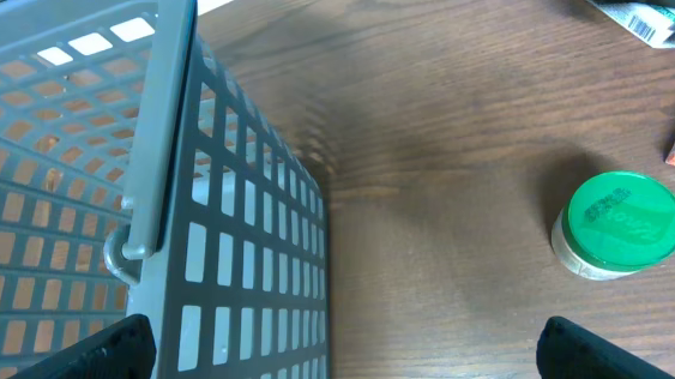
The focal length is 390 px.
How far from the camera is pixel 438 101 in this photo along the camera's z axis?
412 millimetres

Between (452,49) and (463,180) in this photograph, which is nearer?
(463,180)

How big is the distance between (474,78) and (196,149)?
0.32 metres

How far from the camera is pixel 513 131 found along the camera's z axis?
0.37 metres

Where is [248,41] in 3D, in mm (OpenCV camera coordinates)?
(-121, -202, 540)

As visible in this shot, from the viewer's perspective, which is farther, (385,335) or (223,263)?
(385,335)

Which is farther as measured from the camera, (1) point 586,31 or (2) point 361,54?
(2) point 361,54

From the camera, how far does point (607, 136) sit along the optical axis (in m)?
0.34

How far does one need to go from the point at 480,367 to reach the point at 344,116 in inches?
11.36

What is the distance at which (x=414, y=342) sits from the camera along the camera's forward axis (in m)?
0.35

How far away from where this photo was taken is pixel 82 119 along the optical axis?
32.9cm

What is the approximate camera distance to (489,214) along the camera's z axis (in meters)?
0.36

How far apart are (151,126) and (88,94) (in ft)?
0.67

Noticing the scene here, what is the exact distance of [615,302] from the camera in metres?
0.30

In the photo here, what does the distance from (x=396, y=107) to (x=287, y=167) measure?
0.593ft

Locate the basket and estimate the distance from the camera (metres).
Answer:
(166, 163), 0.138 metres

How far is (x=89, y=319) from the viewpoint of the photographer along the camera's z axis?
385 millimetres

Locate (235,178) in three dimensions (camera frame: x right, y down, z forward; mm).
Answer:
(-56, -6, 215)
